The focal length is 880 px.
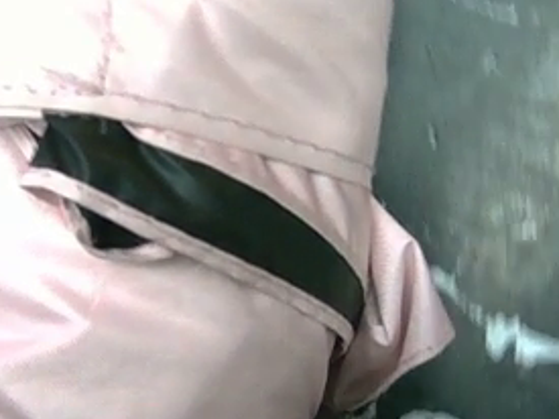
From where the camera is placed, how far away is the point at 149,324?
3.61 inches

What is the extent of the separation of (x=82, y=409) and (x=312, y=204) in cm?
3.4

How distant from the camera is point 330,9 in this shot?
0.097 m

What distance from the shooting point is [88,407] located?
3.64 inches

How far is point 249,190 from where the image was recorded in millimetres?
93

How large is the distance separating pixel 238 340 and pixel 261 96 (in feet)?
0.085

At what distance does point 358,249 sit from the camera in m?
0.104

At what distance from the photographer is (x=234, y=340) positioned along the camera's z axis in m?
0.093

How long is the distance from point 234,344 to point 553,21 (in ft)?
0.264

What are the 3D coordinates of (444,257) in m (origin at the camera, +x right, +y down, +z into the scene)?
(0.026, 0.008, 0.148)

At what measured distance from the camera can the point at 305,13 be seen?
9.5 centimetres

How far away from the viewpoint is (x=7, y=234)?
9.3 cm

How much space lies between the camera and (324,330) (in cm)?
10.1

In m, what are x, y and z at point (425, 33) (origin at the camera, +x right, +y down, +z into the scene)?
(0.022, -0.027, 0.145)

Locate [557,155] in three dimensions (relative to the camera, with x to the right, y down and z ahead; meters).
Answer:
(0.043, -0.008, 0.146)

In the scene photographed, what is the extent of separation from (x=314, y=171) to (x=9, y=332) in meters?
0.038
